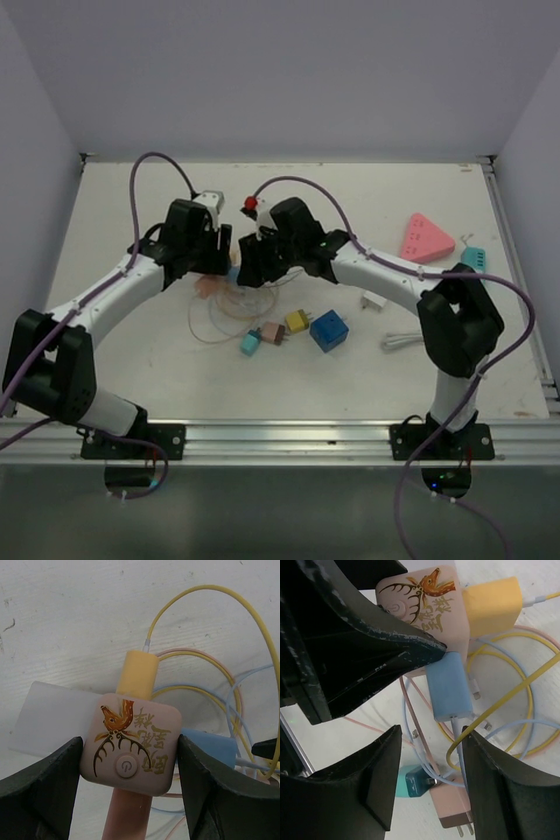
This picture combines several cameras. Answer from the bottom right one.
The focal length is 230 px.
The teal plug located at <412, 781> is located 5 inches from the end effector's fingertips.
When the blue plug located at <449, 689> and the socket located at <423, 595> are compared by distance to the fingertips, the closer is the blue plug.
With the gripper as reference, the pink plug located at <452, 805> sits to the right.
